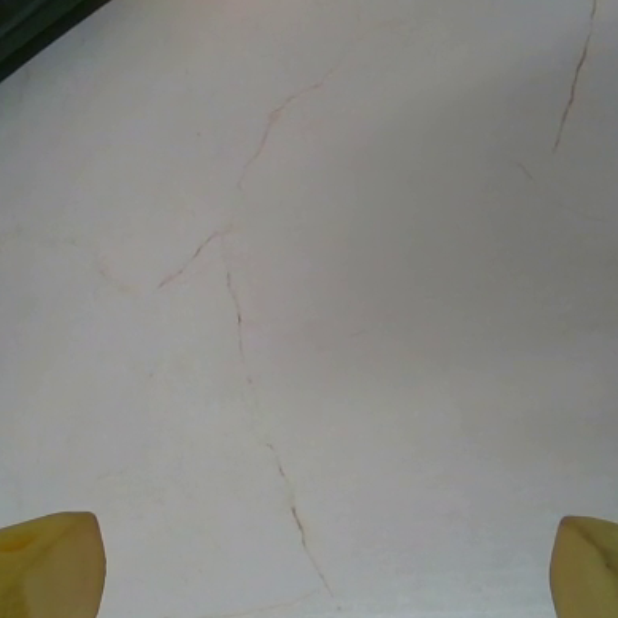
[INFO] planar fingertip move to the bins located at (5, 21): Left 14cm, up 7cm
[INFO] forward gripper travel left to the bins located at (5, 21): 22cm
